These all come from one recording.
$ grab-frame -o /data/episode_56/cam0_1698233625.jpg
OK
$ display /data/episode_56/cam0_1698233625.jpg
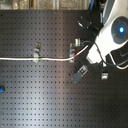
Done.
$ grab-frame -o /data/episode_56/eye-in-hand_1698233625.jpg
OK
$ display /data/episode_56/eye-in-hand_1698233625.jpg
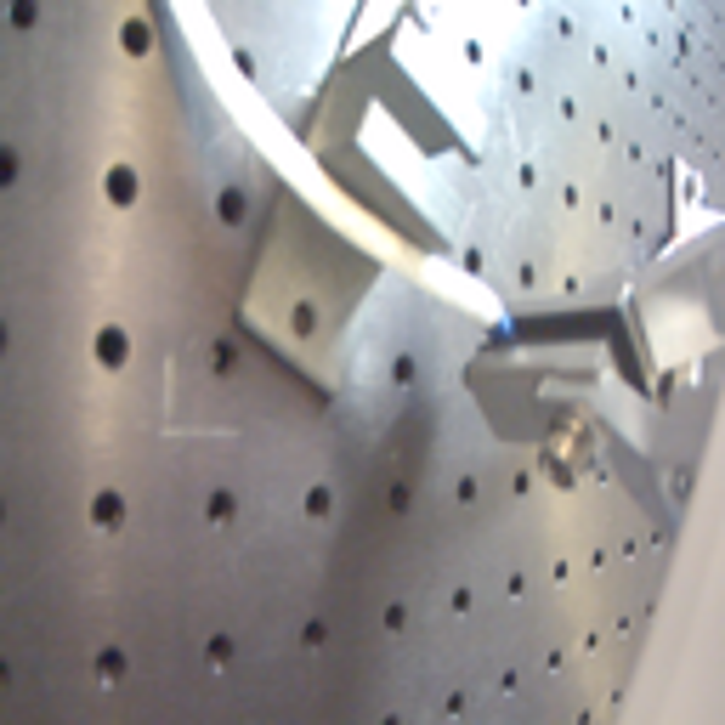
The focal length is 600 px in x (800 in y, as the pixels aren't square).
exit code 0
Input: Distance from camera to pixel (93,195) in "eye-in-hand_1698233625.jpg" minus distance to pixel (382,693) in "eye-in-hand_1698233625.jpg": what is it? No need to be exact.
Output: Close to -4 centimeters.
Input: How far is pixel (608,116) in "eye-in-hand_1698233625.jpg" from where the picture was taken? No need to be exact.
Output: 21 centimeters, roughly.
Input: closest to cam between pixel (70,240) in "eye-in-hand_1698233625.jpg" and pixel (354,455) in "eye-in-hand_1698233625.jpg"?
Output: That would be pixel (70,240) in "eye-in-hand_1698233625.jpg".
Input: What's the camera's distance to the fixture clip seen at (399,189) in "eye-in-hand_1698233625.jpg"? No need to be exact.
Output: That's 11 centimeters.
